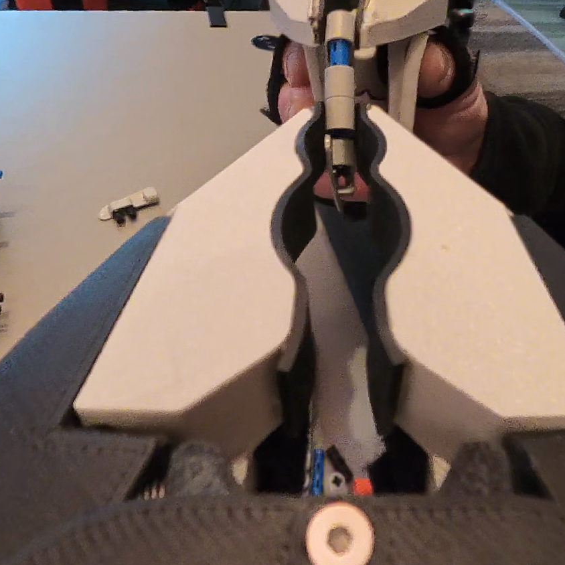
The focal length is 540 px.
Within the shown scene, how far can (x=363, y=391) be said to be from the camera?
299mm

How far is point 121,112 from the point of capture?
0.435 metres

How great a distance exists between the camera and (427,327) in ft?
0.247

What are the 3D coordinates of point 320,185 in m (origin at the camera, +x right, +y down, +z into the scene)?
(0.019, -0.050, 0.261)

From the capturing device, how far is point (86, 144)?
40.7cm

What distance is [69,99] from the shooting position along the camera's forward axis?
0.441 metres

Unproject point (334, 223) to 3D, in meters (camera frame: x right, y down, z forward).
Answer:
(0.037, -0.045, 0.366)

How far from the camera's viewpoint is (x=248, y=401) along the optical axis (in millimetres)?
73

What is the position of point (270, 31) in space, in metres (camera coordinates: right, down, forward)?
(-0.014, -0.277, 0.546)

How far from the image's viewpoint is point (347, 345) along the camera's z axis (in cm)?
31.5

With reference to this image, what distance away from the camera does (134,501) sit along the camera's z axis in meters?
0.064

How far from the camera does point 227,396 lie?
7.2cm
